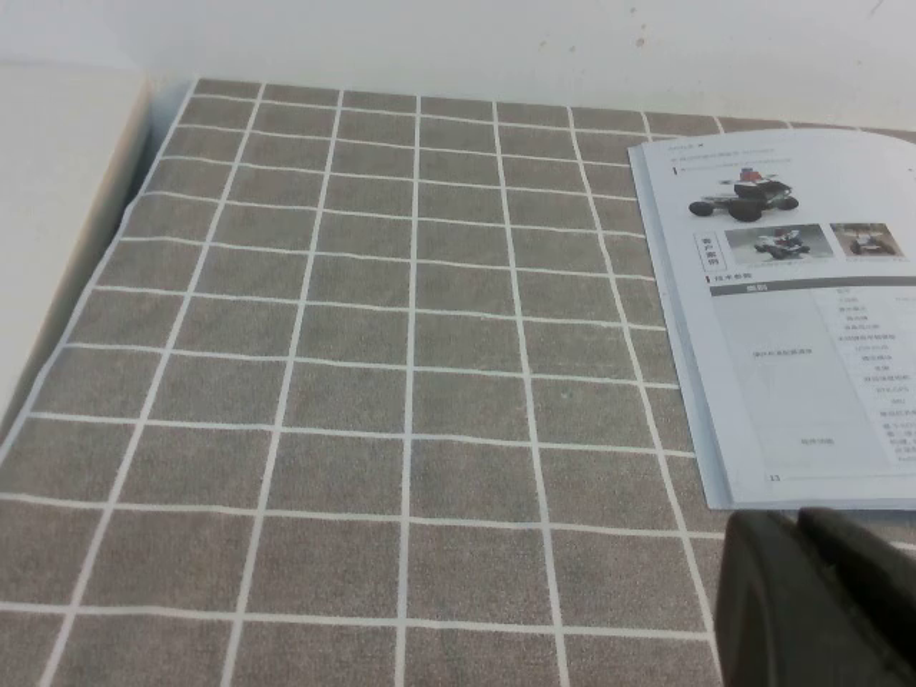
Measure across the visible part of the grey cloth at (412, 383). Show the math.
Physical span ≈ 26.7 cm
Endpoints: (43, 383), (676, 383)
Span in the image = 676 − 43 = 633 px
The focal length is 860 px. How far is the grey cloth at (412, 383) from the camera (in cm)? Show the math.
Depth = focal length × physical span ÷ span in the image = 860 × 26.7 ÷ 633 = 36.3 cm
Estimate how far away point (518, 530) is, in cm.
31.6
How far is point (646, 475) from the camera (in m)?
0.345
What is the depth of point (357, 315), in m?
0.404
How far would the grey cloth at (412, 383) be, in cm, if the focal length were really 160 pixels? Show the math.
Depth = focal length × physical span ÷ span in the image = 160 × 26.7 ÷ 633 = 6.7 cm
